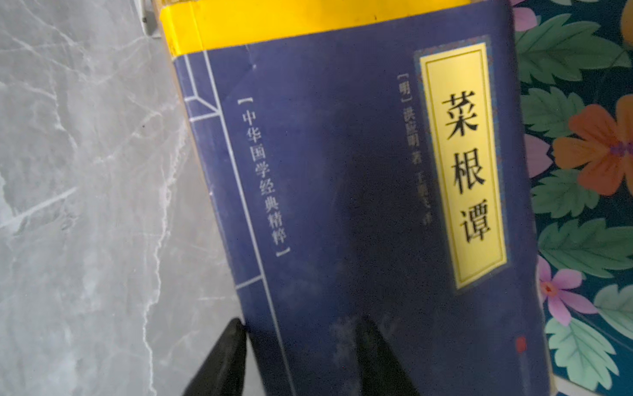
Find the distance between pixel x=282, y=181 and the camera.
94 millimetres
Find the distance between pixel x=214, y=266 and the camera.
144 millimetres
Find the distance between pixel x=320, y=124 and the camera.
97 millimetres
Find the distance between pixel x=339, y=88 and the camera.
98 millimetres
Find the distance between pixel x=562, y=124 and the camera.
245 millimetres
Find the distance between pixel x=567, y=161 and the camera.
252 millimetres
